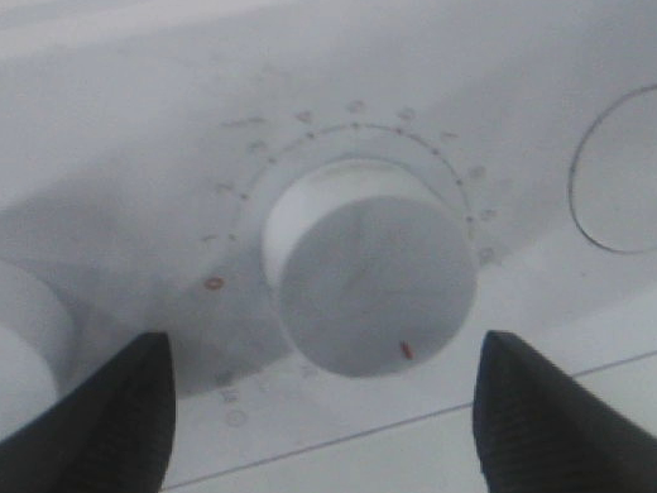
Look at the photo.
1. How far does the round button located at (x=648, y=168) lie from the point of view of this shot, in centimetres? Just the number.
13.0
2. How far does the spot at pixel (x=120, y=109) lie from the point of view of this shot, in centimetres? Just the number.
10.5
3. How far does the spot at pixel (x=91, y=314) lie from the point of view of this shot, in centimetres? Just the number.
11.9
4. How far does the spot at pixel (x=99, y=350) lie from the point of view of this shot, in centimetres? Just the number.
12.3
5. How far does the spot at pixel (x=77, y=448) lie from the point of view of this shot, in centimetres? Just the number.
7.9
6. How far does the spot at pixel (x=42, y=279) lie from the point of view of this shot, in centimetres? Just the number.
11.4
